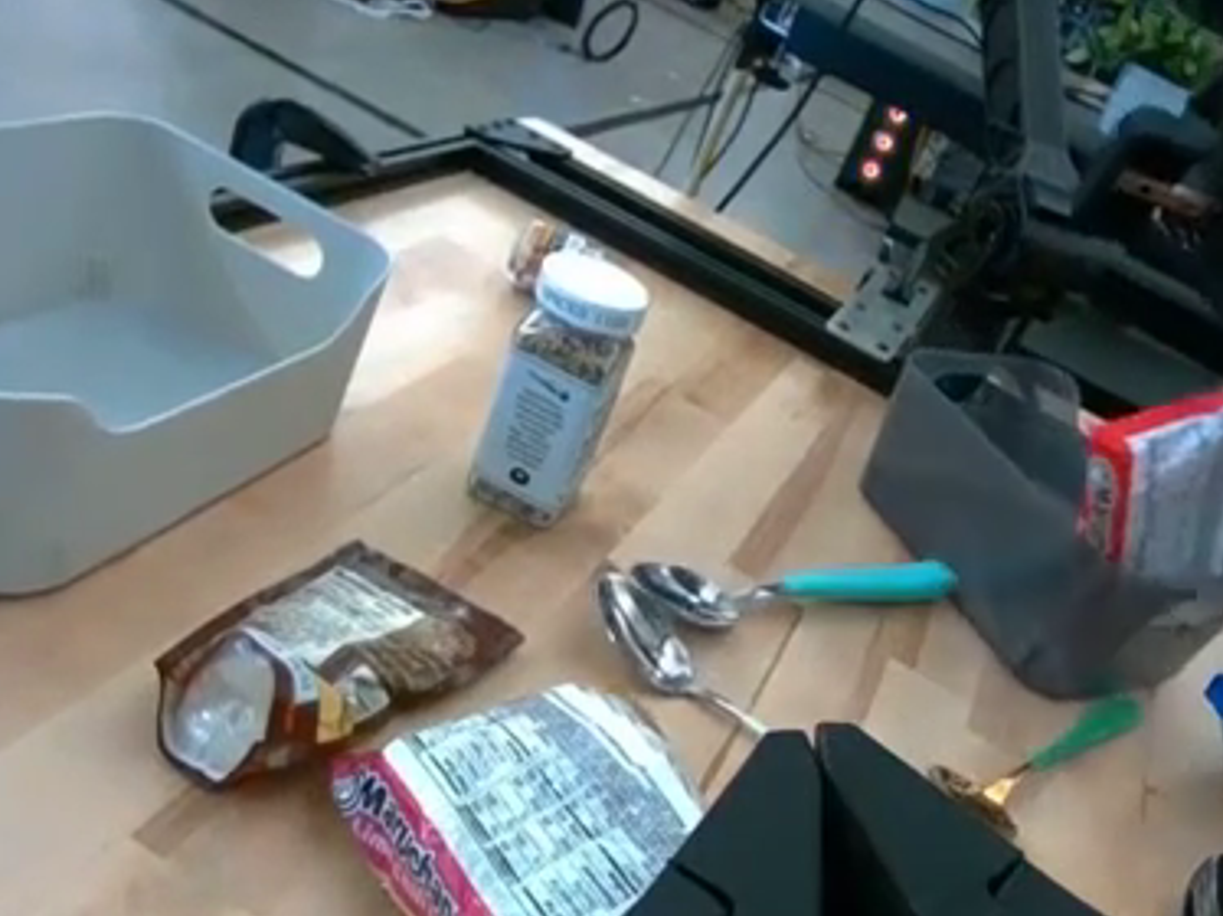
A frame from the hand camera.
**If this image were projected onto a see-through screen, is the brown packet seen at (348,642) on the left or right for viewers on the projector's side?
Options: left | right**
left

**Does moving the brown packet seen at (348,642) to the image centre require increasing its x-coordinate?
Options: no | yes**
yes

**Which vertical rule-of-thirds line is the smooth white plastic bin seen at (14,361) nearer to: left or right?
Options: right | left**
left

